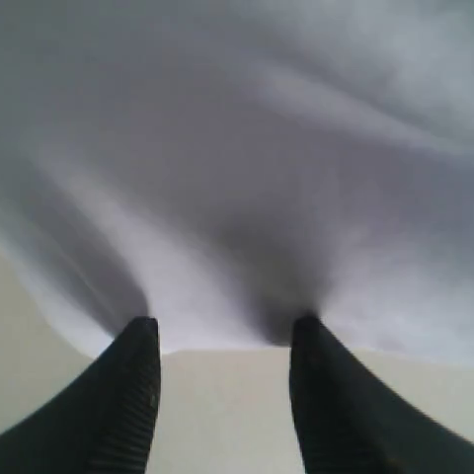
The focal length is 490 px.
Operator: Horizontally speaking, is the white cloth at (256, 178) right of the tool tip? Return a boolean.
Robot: true
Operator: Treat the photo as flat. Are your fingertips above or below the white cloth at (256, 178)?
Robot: In the photo, the fingertips are below the white cloth at (256, 178).
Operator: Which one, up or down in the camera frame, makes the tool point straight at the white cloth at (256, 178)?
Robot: In the picture, up.
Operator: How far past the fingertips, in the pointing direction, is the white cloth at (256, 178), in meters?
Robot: 0.036 m or so.
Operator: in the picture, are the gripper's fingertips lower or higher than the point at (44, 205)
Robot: In the picture, the gripper's fingertips appear lower than the point at (44, 205).
